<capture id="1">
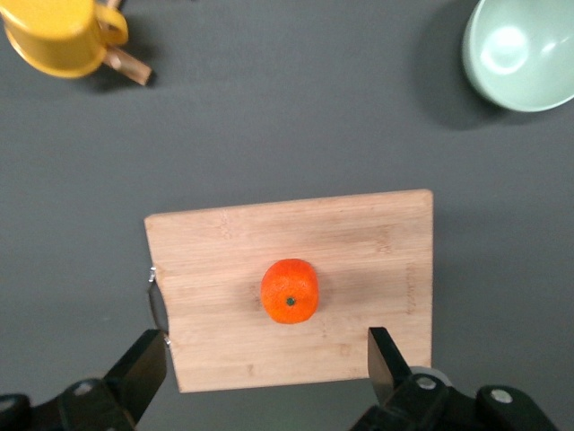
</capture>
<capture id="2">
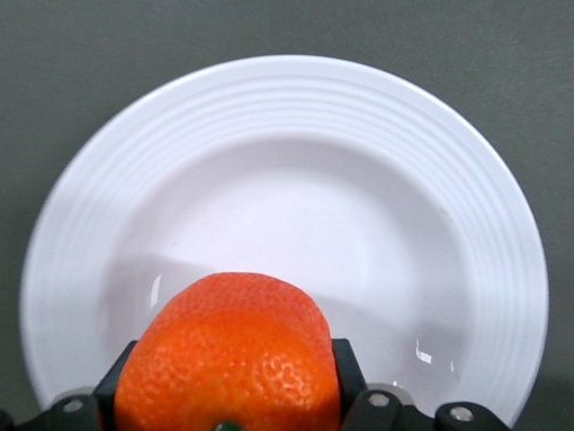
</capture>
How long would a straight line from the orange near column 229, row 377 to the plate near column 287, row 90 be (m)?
0.109
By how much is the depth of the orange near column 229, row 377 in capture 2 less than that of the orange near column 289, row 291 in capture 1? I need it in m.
0.254
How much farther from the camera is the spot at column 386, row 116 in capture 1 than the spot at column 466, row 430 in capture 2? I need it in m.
0.284
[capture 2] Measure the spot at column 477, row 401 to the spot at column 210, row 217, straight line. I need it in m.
0.148
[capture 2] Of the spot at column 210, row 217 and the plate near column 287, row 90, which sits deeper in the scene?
spot at column 210, row 217
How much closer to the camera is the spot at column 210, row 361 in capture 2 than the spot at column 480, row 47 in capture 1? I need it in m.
0.251
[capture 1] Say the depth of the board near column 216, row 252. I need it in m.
0.413
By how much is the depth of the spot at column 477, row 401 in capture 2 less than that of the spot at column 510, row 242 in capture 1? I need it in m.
0.221
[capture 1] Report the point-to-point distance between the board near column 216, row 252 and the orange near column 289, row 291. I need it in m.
0.106
